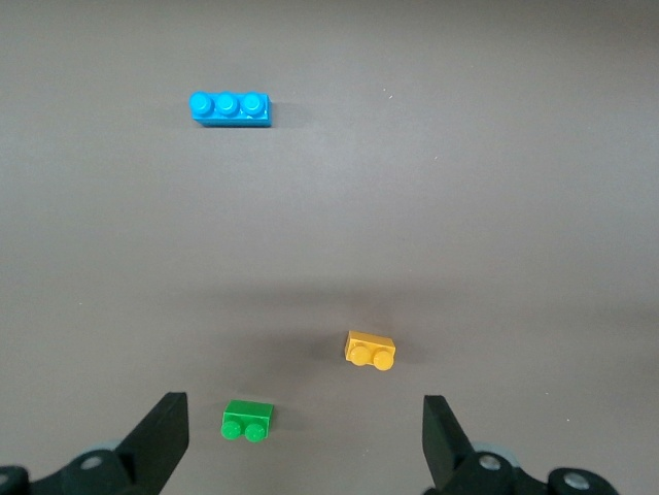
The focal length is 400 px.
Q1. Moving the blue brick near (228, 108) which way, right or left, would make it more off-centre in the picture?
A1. left

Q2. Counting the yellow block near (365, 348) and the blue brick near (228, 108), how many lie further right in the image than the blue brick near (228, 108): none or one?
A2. one

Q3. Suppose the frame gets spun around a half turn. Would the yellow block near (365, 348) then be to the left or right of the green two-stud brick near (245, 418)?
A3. left

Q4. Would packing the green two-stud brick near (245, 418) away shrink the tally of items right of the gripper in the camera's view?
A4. no

